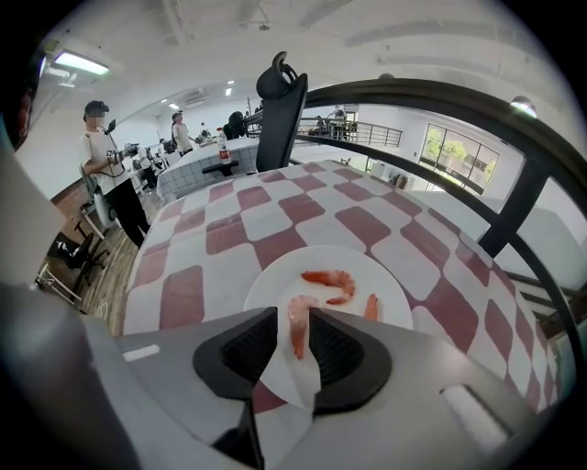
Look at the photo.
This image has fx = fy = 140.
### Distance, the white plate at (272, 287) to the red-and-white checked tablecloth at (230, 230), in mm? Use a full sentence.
distance from the white plate at (272, 287) to the red-and-white checked tablecloth at (230, 230) is roughly 123mm

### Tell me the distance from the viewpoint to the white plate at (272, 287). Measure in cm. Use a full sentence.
The distance from the camera to the white plate at (272, 287) is 13cm.

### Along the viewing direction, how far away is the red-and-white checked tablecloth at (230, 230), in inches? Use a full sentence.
Seen from the camera, the red-and-white checked tablecloth at (230, 230) lies at a depth of 8in.

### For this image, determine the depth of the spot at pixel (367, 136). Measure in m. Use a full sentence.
Relative to the camera, the spot at pixel (367, 136) sits at a depth of 4.13m.

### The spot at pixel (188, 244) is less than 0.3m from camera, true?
Yes

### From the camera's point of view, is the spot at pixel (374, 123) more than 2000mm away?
Yes

